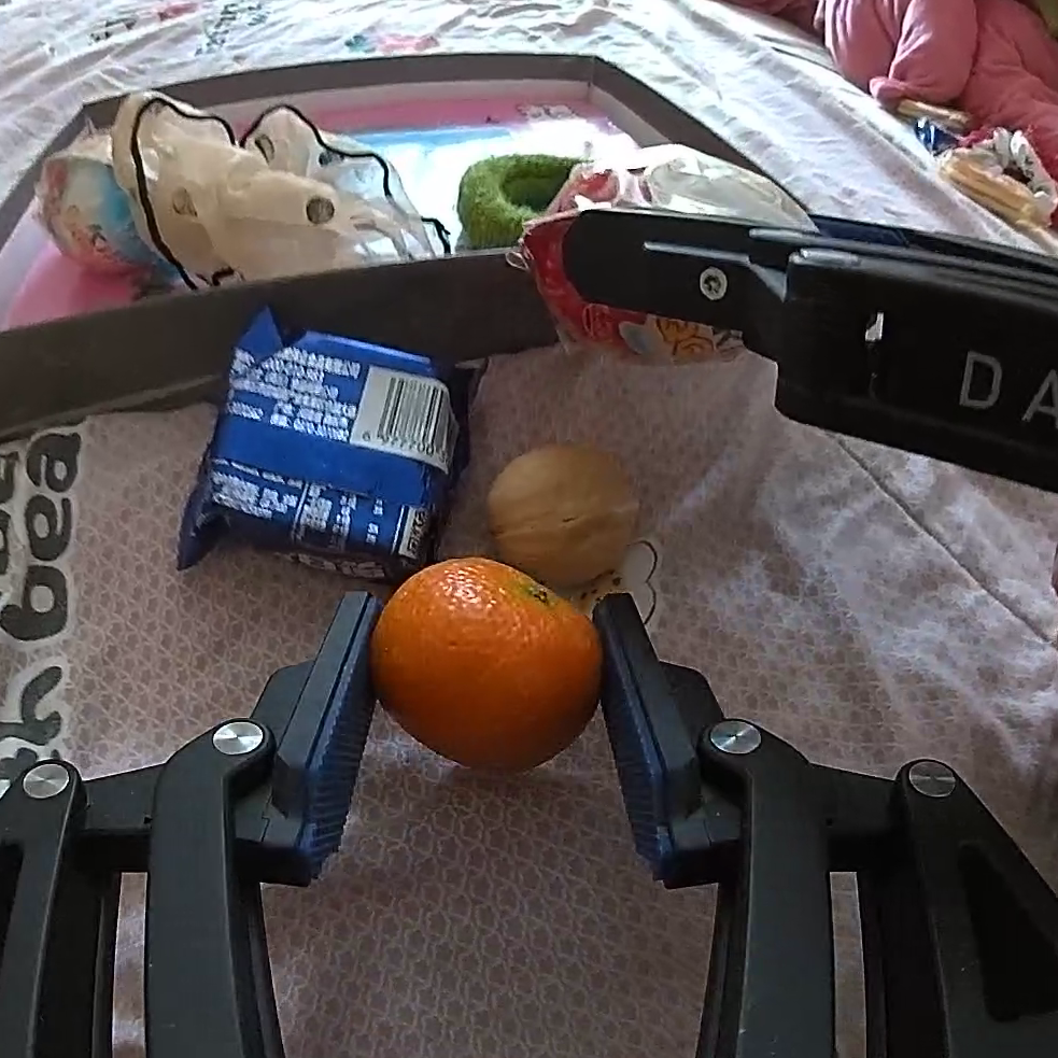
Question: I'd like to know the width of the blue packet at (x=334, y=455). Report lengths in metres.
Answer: roughly 0.054 metres

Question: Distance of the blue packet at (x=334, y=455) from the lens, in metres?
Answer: roughly 0.143 metres

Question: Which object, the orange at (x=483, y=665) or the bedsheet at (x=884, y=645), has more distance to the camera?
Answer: the bedsheet

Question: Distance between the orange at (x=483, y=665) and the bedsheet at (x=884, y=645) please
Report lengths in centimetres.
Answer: roughly 11.6 centimetres

